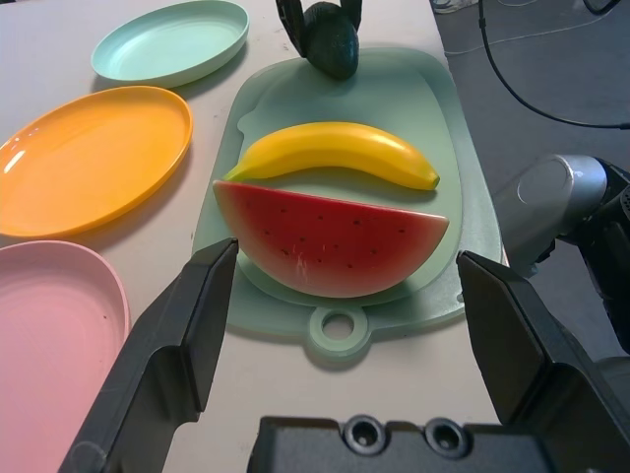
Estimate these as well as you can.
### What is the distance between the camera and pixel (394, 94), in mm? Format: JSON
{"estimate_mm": 373}

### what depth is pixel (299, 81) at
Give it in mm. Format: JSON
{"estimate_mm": 413}

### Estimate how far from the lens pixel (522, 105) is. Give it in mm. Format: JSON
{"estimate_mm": 1579}

